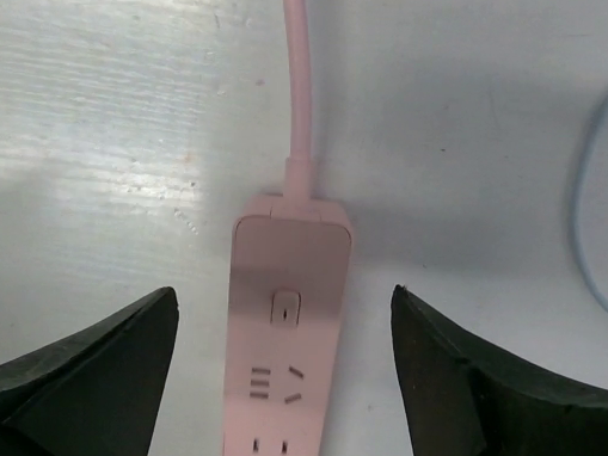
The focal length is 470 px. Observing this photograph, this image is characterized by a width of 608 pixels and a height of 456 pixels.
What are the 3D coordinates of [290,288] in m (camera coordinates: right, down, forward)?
(-0.005, 0.023, 0.175)

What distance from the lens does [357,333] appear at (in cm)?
21.7

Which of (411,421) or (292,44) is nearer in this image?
(411,421)

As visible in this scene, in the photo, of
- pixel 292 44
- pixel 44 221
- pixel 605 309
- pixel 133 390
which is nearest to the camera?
pixel 133 390

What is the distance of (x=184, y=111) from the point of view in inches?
7.07

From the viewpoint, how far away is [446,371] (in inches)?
3.60

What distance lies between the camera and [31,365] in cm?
8.4

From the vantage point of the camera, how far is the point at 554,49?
0.177 meters

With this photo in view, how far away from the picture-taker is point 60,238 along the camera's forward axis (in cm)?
19.5

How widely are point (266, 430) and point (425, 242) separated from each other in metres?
0.106

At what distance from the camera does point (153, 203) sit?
0.192 meters

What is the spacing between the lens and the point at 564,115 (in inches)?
7.30

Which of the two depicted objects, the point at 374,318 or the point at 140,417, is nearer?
the point at 140,417

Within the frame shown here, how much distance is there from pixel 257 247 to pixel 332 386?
95 mm

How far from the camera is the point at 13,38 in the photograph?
16.9 cm

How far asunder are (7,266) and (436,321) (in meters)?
0.182

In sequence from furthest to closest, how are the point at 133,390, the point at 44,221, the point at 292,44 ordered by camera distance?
the point at 44,221 > the point at 292,44 > the point at 133,390

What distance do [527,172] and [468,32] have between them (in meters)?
0.061

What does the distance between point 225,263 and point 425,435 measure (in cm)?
11.9

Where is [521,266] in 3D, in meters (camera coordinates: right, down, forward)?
(0.096, 0.017, 0.208)

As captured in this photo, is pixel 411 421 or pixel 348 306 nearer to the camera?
pixel 411 421

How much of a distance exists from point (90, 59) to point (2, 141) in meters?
0.049

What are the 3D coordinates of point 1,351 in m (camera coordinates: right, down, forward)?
(-0.142, 0.058, 0.214)
